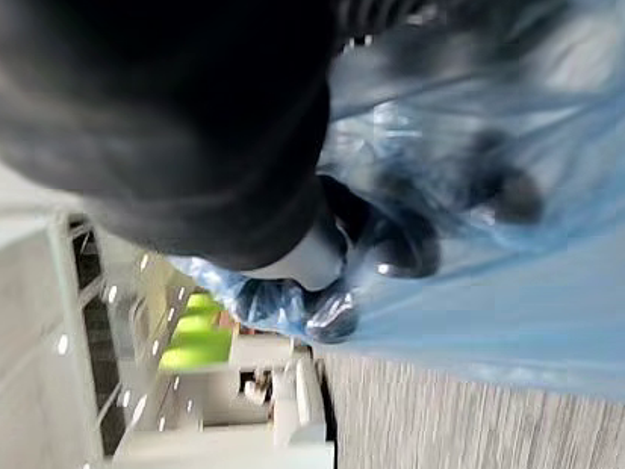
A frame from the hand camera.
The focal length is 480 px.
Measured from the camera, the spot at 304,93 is 5.5 cm away.
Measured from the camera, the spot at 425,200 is 11.8 cm away.
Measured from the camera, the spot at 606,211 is 12.3 cm away.
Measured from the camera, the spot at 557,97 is 11.9 cm away.
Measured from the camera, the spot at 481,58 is 11.0 cm away.
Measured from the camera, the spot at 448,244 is 11.8 cm away.
